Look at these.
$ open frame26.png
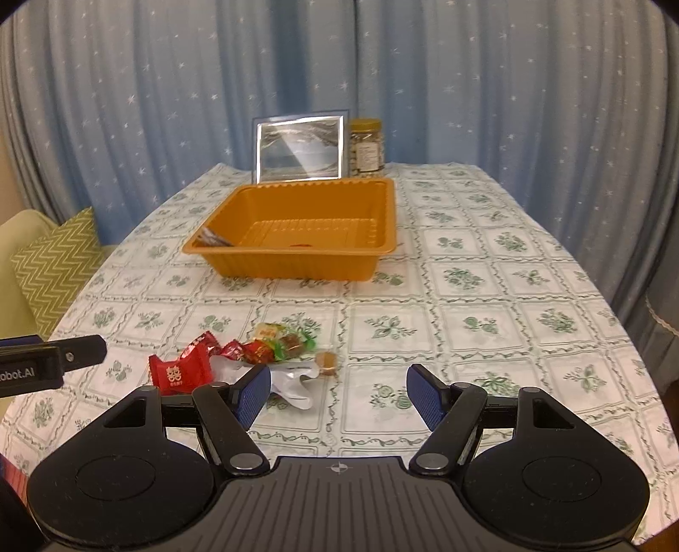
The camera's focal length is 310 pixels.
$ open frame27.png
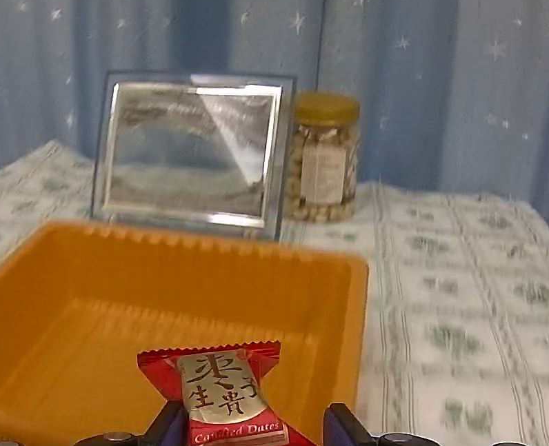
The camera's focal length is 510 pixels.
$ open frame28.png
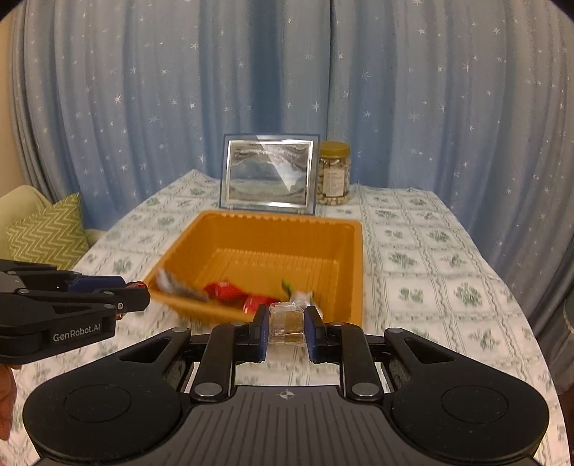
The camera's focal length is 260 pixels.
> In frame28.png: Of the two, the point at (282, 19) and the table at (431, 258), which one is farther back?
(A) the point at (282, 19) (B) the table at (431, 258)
A
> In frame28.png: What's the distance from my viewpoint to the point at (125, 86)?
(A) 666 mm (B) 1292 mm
A
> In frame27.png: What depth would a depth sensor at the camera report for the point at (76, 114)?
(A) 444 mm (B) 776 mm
B
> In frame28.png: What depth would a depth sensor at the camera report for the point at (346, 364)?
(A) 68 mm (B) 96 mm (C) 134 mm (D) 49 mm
A
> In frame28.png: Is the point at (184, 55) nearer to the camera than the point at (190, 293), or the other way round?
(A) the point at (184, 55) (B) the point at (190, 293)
B
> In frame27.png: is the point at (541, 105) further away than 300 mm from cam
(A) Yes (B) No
A
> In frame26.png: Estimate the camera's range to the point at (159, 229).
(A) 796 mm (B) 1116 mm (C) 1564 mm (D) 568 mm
D
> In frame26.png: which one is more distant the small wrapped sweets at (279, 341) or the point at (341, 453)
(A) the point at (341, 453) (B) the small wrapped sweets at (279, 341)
B
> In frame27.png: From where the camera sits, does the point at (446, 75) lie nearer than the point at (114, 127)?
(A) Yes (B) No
B
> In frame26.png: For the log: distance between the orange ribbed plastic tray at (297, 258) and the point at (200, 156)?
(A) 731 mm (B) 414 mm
A
